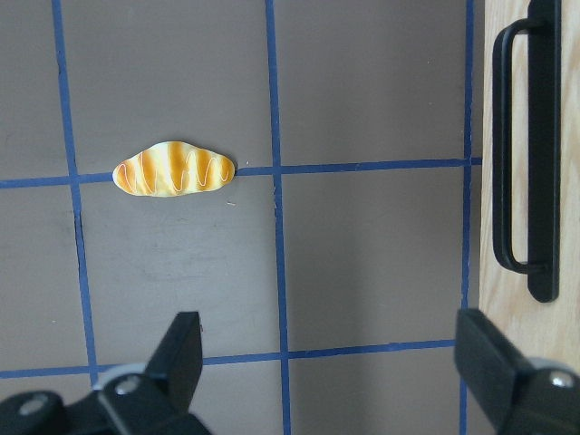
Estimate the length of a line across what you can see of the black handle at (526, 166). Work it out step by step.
Physical size ≈ 18.0 cm
Opposite edges: (526, 18), (526, 273)
Size in pixels = 273 - 18 = 255 px
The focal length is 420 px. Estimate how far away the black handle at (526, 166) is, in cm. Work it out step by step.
Depth = focal length × physical size / size in pixels = 420 × 18.0 / 255 = 29.6 cm
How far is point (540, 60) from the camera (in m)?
0.300
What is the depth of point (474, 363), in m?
0.128
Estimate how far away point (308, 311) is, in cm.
54.3
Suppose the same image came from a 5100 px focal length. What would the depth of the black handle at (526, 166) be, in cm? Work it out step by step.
Depth = focal length × physical size / size in pixels = 5100 × 18.0 / 255 = 360.0 cm
